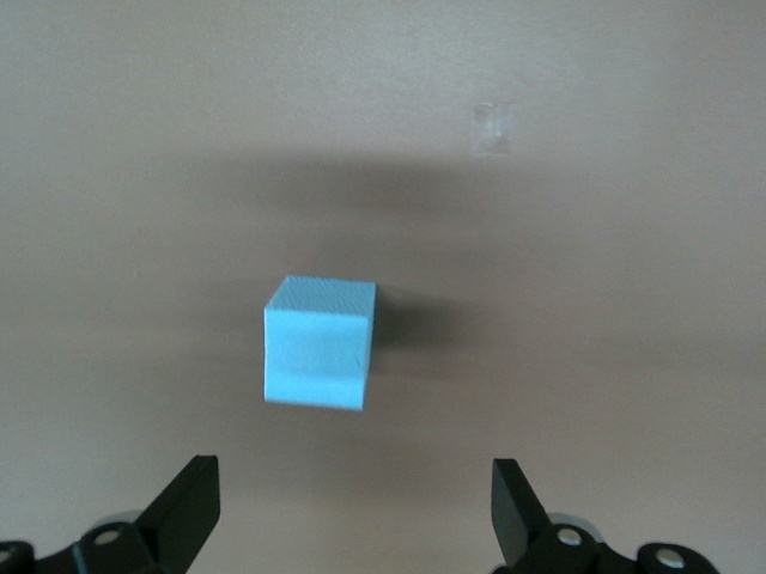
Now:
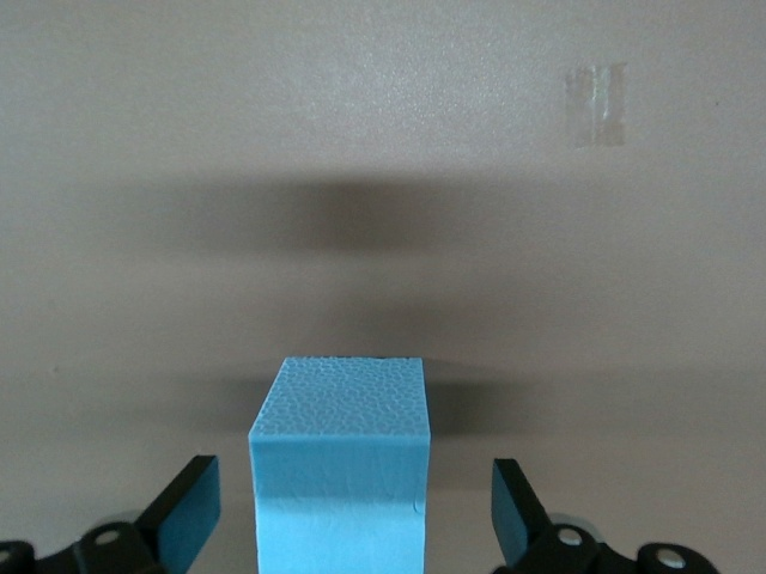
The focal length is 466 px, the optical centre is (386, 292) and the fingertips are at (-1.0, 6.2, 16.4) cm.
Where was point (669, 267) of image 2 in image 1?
[542, 233]
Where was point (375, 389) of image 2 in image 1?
[341, 295]
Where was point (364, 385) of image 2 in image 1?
[335, 292]
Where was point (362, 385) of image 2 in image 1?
[334, 292]
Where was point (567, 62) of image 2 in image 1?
[474, 100]
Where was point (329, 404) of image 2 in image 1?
[312, 299]
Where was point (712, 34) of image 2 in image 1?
[566, 88]
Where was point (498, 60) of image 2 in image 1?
[431, 95]
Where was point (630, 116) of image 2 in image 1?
[513, 136]
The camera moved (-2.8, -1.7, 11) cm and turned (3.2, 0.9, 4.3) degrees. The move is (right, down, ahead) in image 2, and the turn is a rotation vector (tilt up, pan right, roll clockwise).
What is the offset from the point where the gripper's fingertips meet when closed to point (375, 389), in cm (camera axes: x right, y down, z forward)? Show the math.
In image 1: (341, 295)
Lens distortion: small
Without the rotation = (341, 295) rotated by (-3.2, -0.9, -4.3) degrees = (335, 325)
Disparity in y = 325 − 389 = -64 px
Pixels from centre = 325 − 292 = 33 px
Depth = (focal length × move down − pixels from centre × move ahead) / disparity = (466 × (-1.7) − 33 × 11) / (-64) = (-792.2 − 363) / (-64) = -1155.2 / (-64) = 18.1 cm
Right of the camera = (x − centre x) × depth / focal length = (375 − 386) × 18.1 / 466 = -0.4 cm
Down from the camera = (y − centre y) × depth / focal length = (389 − 292) × 18.1 / 466 = 3.8 cm
From the fingertips = (right, down, depth) − fingertips = (-0.4, 3.8, 18.1) − (-1.0, 6.2, 16.4) = (0.6, -2.4, 1.7) cm
Between the fingers? no
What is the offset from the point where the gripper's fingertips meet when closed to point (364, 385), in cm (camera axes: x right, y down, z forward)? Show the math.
In image 1: (335, 292)
Lens distortion: small
Without the rotation = (335, 292) rotated by (-3.2, -0.9, -4.3) degrees = (329, 322)
Disparity in y = 322 − 385 = -63 px
Pixels from centre = 322 − 292 = 30 px
Depth = (focal length × move down − pixels from centre × move ahead) / disparity = (466 × (-1.7) − 30 × 11) / (-63) = (-792.2 − 330) / (-63) = -1122.2 / (-63) = 17.8 cm
Right of the camera = (x − centre x) × depth / focal length = (364 − 386) × 17.8 / 466 = -0.8 cm
Down from the camera = (y − centre y) × depth / focal length = (385 − 292) × 17.8 / 466 = 3.6 cm
From the fingertips = (right, down, depth) − fingertips = (-0.8, 3.6, 17.8) − (-1.0, 6.2, 16.4) = (0.2, -2.6, 1.4) cm
Between the fingers? no
